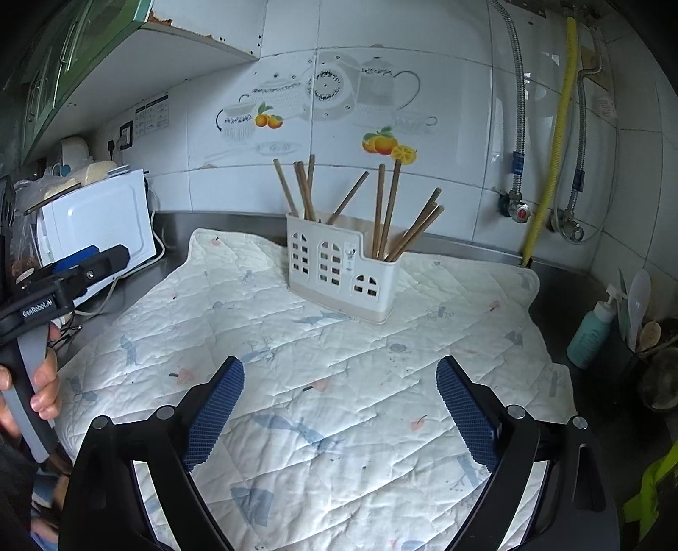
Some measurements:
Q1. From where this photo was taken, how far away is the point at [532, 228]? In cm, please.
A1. about 39.3 cm

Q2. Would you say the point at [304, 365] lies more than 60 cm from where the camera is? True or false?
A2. false

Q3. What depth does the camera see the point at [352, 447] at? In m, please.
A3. about 0.227 m

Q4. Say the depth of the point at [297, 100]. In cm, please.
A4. about 40.3 cm

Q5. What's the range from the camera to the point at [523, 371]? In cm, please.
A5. about 30.5 cm

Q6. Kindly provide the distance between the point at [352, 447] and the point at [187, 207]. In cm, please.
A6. about 65.9 cm

